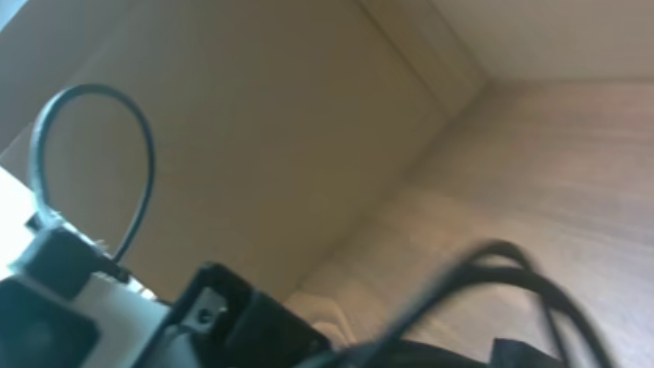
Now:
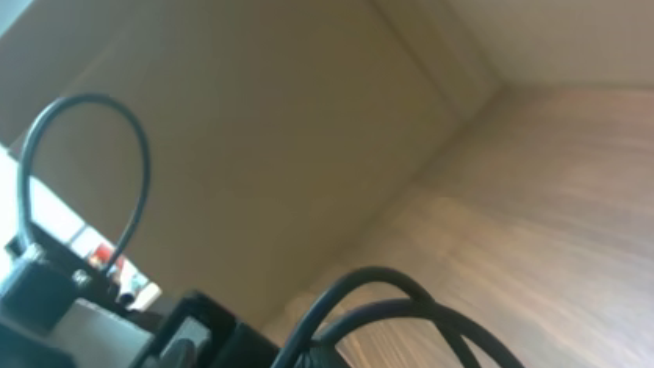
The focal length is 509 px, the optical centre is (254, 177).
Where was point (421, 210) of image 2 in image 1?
[413, 207]
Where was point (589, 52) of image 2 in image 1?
[571, 47]
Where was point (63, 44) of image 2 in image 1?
[53, 50]
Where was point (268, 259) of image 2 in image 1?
[262, 261]
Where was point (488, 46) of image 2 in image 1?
[473, 45]
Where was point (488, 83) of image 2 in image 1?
[474, 82]
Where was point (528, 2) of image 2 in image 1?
[511, 0]
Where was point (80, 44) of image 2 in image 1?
[70, 50]
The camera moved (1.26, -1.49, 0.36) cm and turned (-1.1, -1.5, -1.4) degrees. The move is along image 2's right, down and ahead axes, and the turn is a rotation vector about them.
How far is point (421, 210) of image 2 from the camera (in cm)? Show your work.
In image 1: (413, 207)
Lens distortion: small
Corrected for the turn = (413, 207) rotated by (1.1, 1.5, 1.4) degrees = (427, 201)
Shift in y = 201 - 210 = -9 px, too small to triangulate
Estimated depth: about 93.0 cm
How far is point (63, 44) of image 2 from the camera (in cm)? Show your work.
In image 1: (53, 50)
Lens distortion: small
Corrected for the turn = (53, 50) rotated by (1.1, 1.5, 1.4) degrees = (71, 36)
Shift in x = 71 - 63 = 8 px, too small to triangulate
Estimated depth: about 89.1 cm
